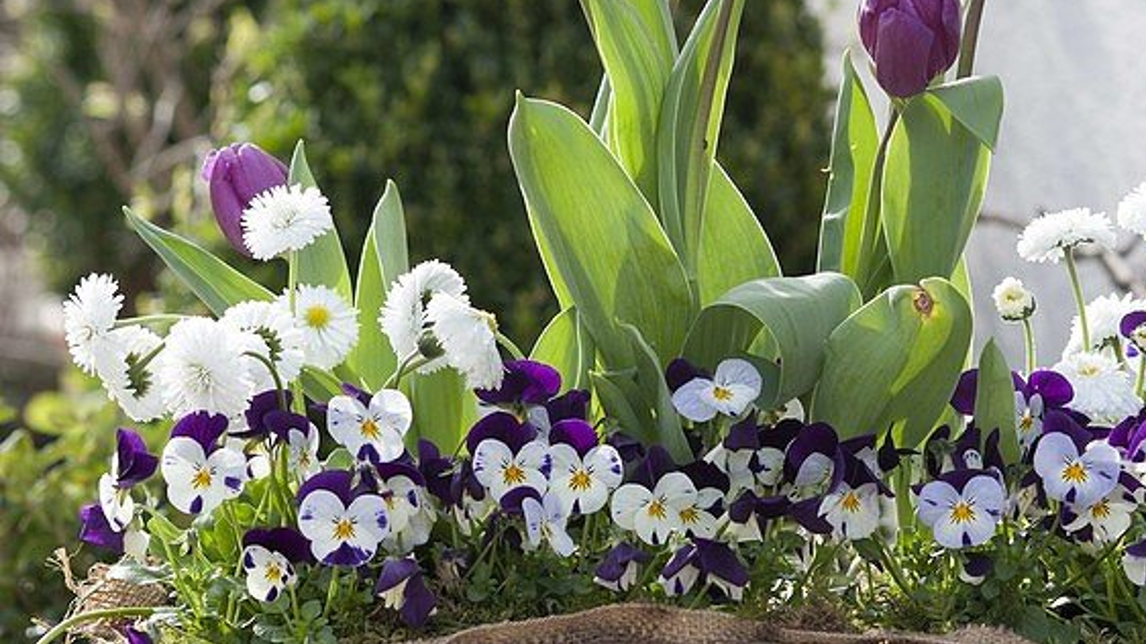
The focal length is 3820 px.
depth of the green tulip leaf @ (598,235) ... 1.49 m
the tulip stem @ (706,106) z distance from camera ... 1.53 m
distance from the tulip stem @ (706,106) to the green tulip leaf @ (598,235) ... 0.08 m
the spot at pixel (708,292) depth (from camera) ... 1.53 m
